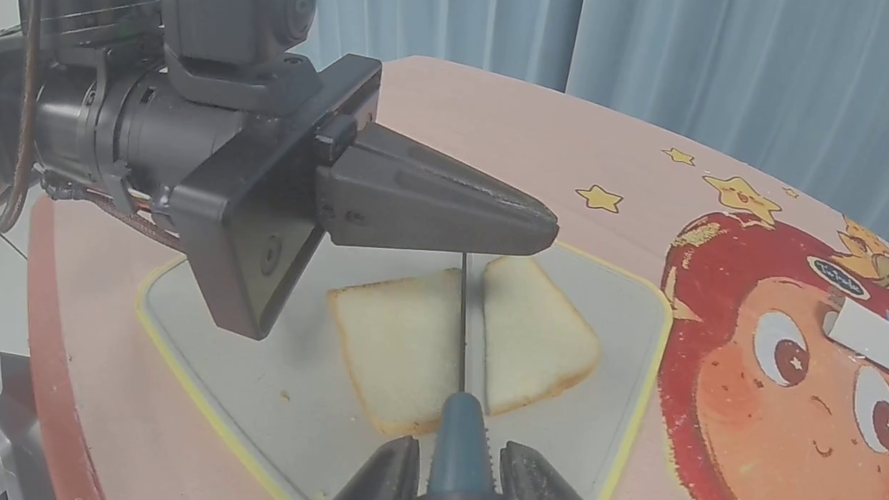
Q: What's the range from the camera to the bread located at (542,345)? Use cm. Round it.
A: Somewhere near 17 cm.
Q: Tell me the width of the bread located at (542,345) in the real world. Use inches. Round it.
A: Approximately 2 in.
